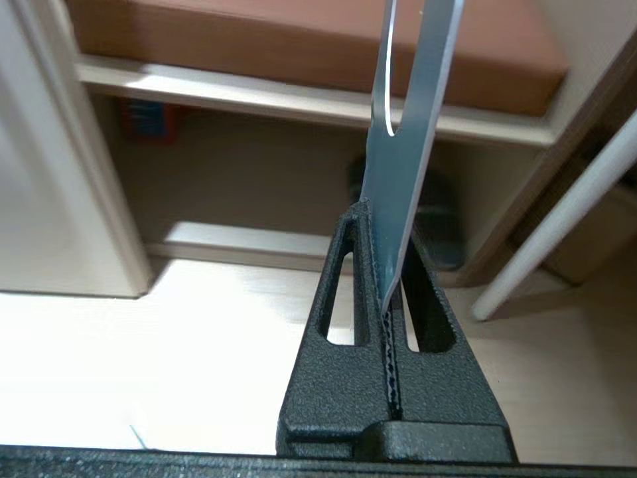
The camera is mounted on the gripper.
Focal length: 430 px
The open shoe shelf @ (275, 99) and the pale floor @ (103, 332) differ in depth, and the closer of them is the open shoe shelf.
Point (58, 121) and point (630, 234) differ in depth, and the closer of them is point (58, 121).
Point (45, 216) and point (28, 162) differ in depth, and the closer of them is point (28, 162).
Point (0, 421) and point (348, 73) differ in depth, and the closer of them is point (348, 73).
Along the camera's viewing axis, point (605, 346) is 904 mm out.
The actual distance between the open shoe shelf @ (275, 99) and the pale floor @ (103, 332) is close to 537 mm.
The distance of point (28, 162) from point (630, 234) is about 1022 mm.
